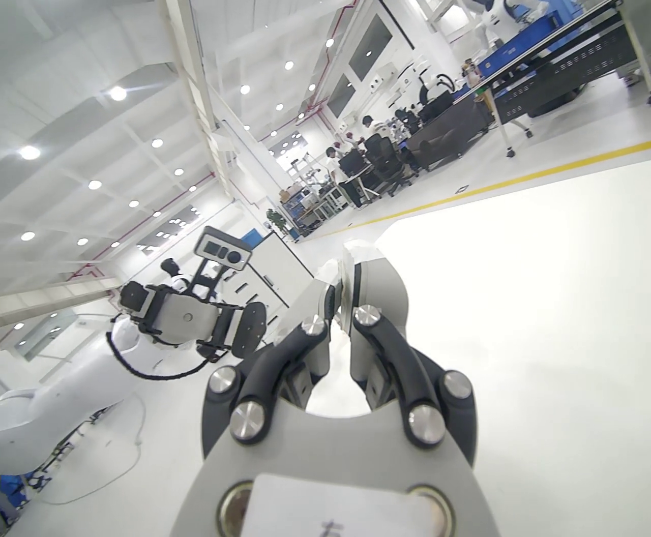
Give the range difference of the spot at pixel <281, 145> relative to the spot at pixel <554, 237>. Roughly is fine.
My estimate is 581 cm.
At what distance from the camera does the spot at pixel <487, 199> appear? Roughly is fine.
Depth: 44 cm.
Let me check the distance from the spot at pixel <568, 132> to the spot at pixel <281, 145>. Roughly is fine.
About 551 cm apart.
Give the depth of the spot at pixel <463, 288> relative to the camera. Roughly is fine.
I'd say 31 cm.
I need to know which is nearer the camera, the spot at pixel <568, 132> or the spot at pixel <188, 241>.
That would be the spot at pixel <568, 132>.
